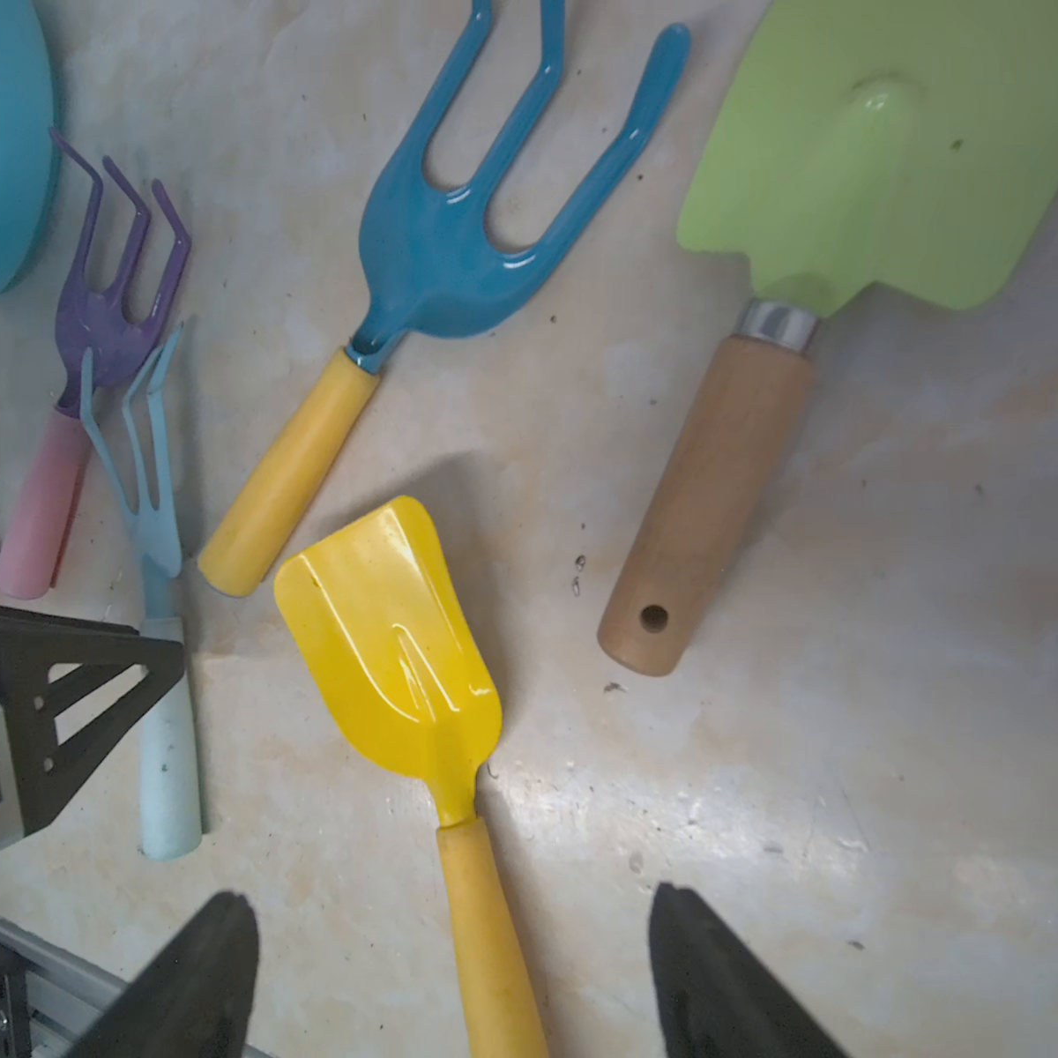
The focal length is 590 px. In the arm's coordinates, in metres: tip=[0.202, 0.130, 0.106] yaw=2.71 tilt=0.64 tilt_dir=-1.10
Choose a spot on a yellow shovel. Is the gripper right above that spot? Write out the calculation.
Yellow shovel: pixel (369, 604)
Spot straight below the gripper: (619, 718)
Offset right in the image ≈ -0.081 m
Offset up in the image ≈ 0.027 m
Image right, in the arm's axes = (cos(yaw), sin(yaw)) = (cos(2.71), sin(2.71)) = (-0.908, 0.418)
Image up, in the arm's axes = (-sin(yaw), cos(yaw)) = (-0.418, -0.908)
Move = offset right × image right + offset up × image up = -0.081 × (-0.908, 0.418) + 0.027 × (-0.418, -0.908) = (0.062, -0.058) m
Target = tip + move = (0.202, 0.130) + (0.062, -0.058) = (0.264, 0.072) m
Distance to move = √(0.062² + (-0.058)²) = 0.085 m
Lined up (within 0.02 m)? 0.085 ≥ 0.02, so no
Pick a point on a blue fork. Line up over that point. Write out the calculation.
Blue fork: pixel (445, 284)
Spot straight below the gripper: (619, 718)
Offset right in the image ≈ -0.056 m
Offset up in the image ≈ 0.123 m
Image right, in the arm's axes = (cos(yaw), sin(yaw)) = (cos(2.71), sin(2.71)) = (-0.908, 0.418)
Image up, in the arm's axes = (-sin(yaw), cos(yaw)) = (-0.418, -0.908)
Move = offset right × image right + offset up × image up = -0.056 × (-0.908, 0.418) + 0.123 × (-0.418, -0.908) = (-0.001, -0.135) m
Target = tip + move = (0.202, 0.130) + (-0.001, -0.135) = (0.201, -0.005) m
Distance to move = √((-0.001)² + (-0.135)²) = 0.135 m
Lined up before moving (within 0.02 m)? 0.135 ≥ 0.02, so no
